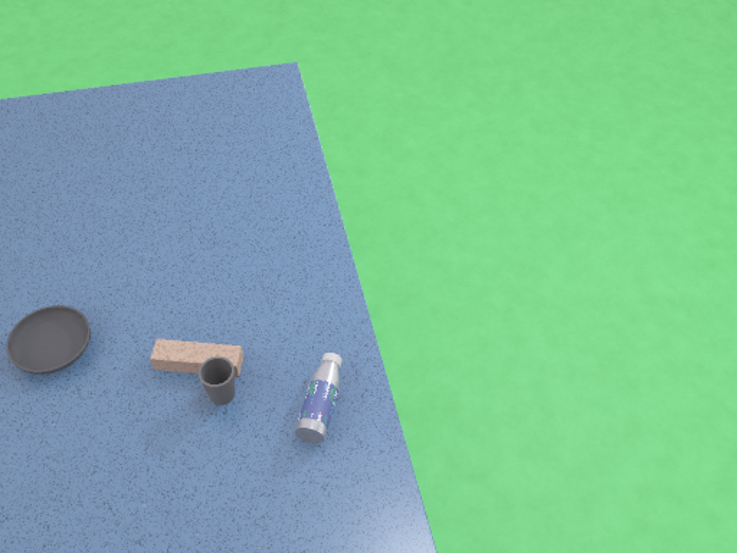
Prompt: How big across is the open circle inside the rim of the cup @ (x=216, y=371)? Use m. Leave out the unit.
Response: 0.045

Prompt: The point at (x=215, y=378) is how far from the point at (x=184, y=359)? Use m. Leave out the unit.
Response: 0.056

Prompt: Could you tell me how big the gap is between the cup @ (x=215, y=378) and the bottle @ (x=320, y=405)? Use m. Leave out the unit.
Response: 0.106

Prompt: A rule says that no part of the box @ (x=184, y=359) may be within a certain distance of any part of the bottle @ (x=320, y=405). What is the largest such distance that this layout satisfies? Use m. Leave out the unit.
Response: 0.114

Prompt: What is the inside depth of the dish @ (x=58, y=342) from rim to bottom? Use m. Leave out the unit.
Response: 0.019

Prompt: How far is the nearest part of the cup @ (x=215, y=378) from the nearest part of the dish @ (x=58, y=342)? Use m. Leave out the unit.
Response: 0.204

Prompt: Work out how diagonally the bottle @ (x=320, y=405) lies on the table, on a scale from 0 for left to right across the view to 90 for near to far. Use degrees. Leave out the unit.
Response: 78

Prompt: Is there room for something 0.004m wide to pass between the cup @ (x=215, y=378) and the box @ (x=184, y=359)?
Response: yes

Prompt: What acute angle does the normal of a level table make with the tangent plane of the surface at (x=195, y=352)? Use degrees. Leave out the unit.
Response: 90

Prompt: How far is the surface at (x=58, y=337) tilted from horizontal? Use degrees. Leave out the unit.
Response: 0

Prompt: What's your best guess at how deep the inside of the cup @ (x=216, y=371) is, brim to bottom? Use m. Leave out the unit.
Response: 0.063

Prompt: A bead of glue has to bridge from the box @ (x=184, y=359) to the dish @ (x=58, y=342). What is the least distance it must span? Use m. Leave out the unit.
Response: 0.107

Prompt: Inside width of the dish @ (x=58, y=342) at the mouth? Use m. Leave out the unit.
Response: 0.119

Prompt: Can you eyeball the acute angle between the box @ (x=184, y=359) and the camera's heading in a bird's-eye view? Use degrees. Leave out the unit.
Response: 85

